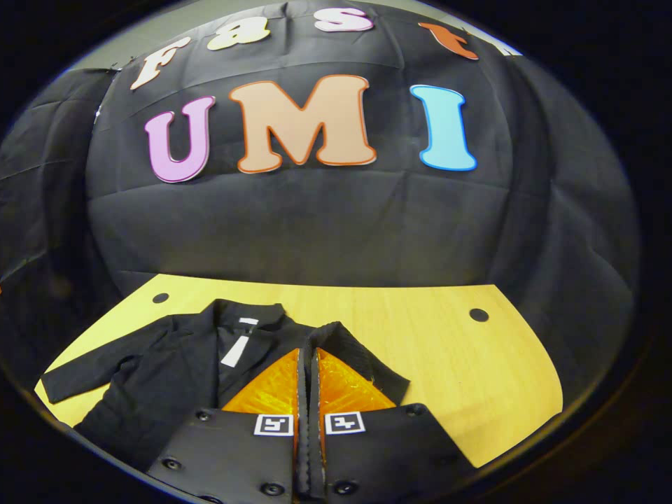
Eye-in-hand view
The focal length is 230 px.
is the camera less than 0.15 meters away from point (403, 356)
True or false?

False.

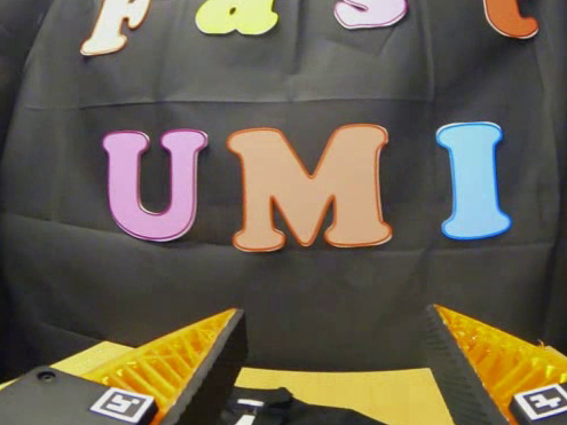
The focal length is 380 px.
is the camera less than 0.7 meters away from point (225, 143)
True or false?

False.

